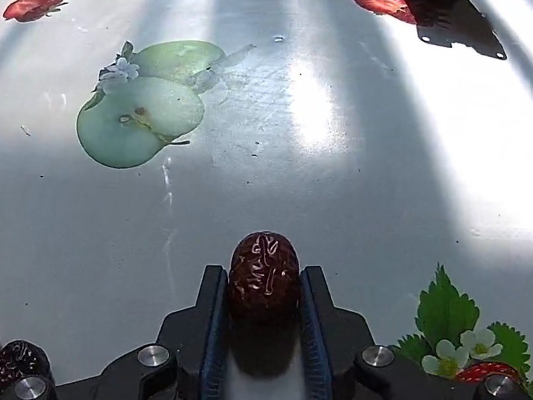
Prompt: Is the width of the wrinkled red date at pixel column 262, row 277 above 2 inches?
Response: nope

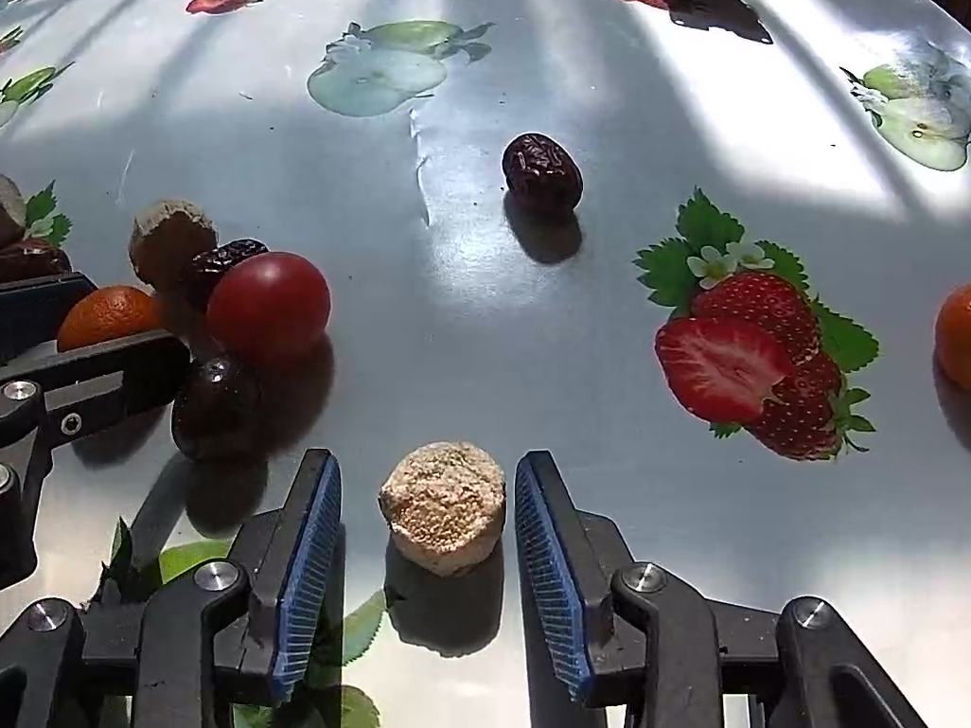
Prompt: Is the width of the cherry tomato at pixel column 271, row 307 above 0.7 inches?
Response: yep

